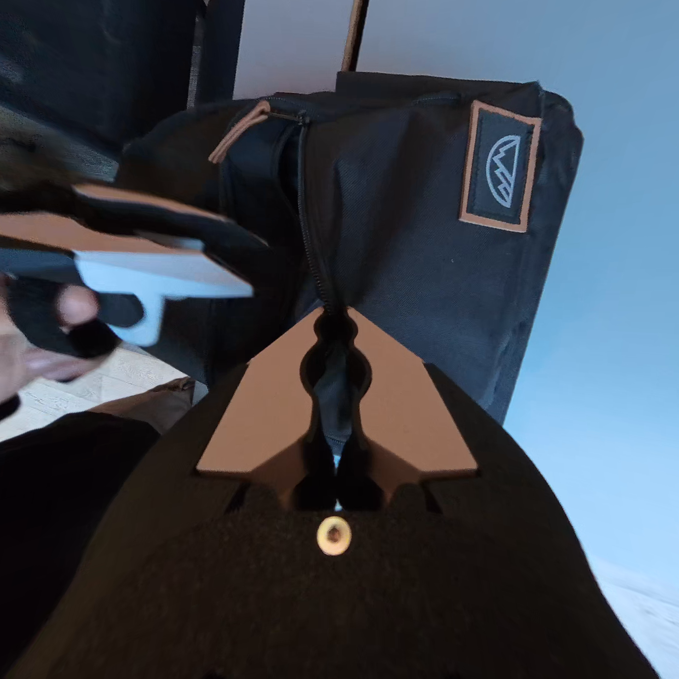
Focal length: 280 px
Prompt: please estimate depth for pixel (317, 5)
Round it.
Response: Approximately 38 cm.

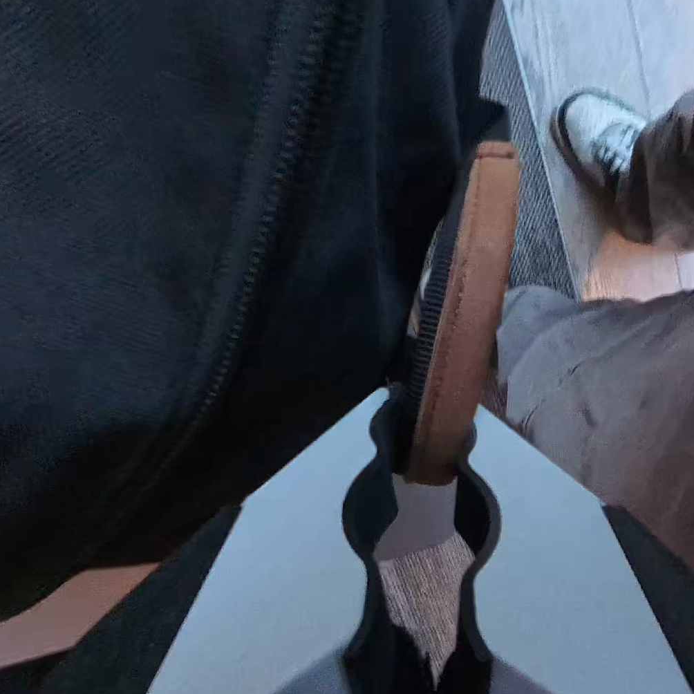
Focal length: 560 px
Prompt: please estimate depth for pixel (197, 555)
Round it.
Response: Approximately 9 cm.

